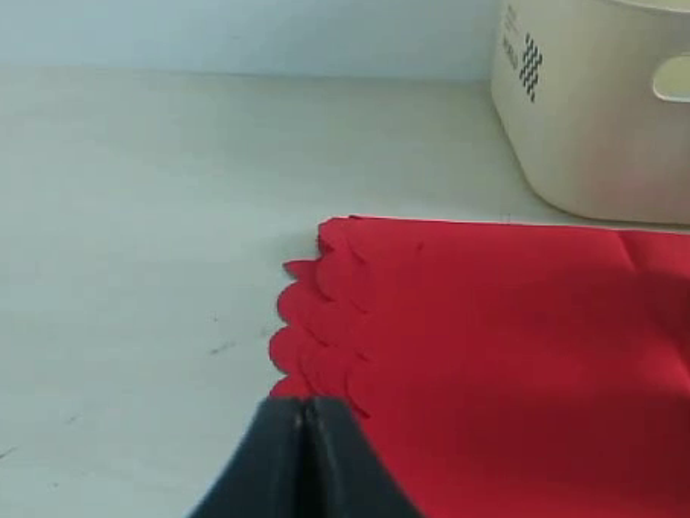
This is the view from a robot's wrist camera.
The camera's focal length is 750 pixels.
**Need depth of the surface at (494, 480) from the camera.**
31.8 cm.

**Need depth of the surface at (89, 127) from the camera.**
56.0 cm.

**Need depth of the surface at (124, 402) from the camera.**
34.1 cm.

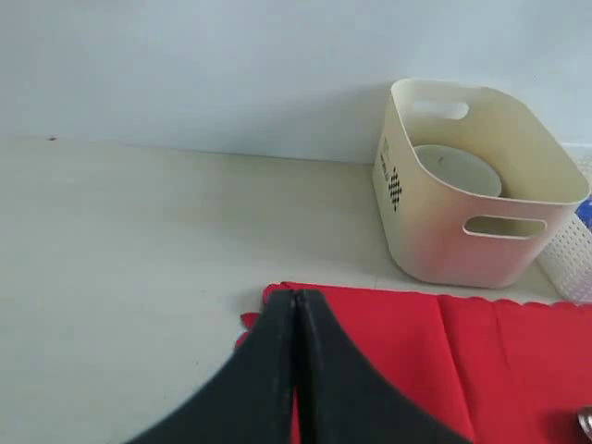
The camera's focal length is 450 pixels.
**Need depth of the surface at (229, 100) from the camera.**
59.5 cm.

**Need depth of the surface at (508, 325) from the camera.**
47.1 cm.

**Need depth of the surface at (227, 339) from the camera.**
42.8 cm.

